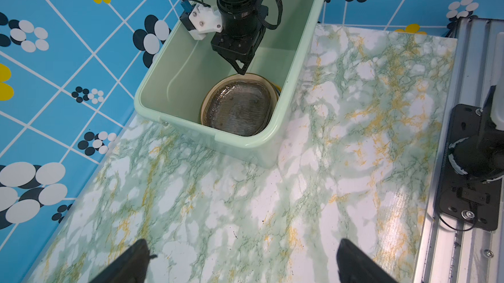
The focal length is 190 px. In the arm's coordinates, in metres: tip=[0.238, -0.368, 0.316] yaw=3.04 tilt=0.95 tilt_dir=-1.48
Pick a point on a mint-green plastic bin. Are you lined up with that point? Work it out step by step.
Mint-green plastic bin: at (187, 68)
Where the gripper would land if it went straight down: (281, 243)
Error right in the image: about -0.154 m
Error up in the image: about 0.311 m
Image right, in the arm's axes = (cos(yaw), sin(yaw)) = (cos(3.04), sin(3.04)) = (-0.995, 0.101)
Image up, in the arm's axes = (-sin(yaw), cos(yaw)) = (-0.101, -0.995)
Move = error right * image right + error up * image up = -0.154 * (-0.995, 0.101) + 0.311 * (-0.101, -0.995) = (0.122, -0.325) m
Target = tip + move = (0.238, -0.368) + (0.122, -0.325) = (0.360, -0.693) m
Length of the move = sqrt(0.122^2 + (-0.325)^2) = 0.347 m
Lined up (within 0.02 m)? 0.347 >= 0.02, so no
